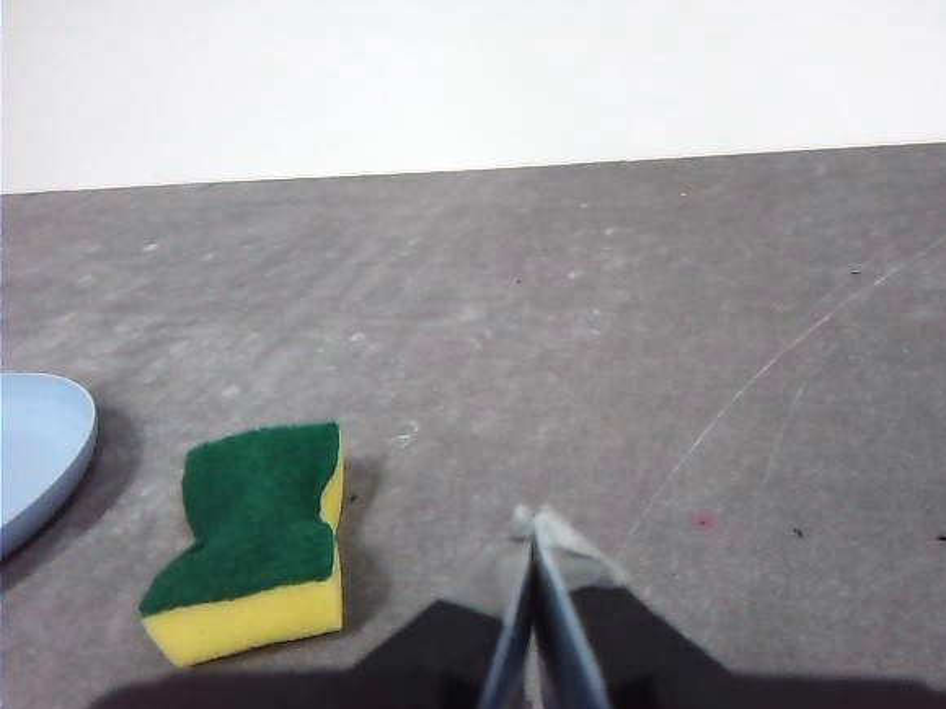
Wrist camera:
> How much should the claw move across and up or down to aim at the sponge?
Left: 0.100 m; down: 0.087 m
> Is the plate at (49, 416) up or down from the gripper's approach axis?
Down
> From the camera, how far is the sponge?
0.262 m
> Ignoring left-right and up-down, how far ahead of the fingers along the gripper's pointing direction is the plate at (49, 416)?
0.276 m
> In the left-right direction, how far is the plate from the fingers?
Left: 0.271 m
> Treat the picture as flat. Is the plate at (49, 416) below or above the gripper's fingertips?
Above
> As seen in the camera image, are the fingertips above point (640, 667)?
Yes
